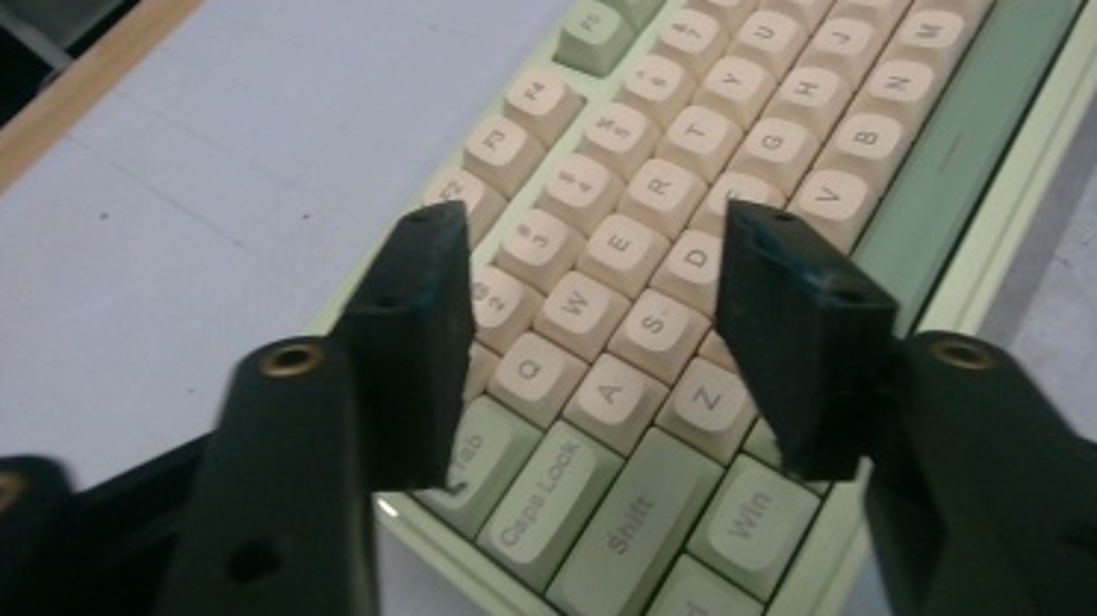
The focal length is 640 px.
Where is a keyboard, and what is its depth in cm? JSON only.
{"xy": [847, 81], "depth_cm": 16.6}
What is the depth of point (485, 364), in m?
0.15
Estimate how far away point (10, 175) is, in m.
0.32
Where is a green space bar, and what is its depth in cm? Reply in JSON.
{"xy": [909, 243], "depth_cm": 13.9}
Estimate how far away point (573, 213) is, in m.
0.16
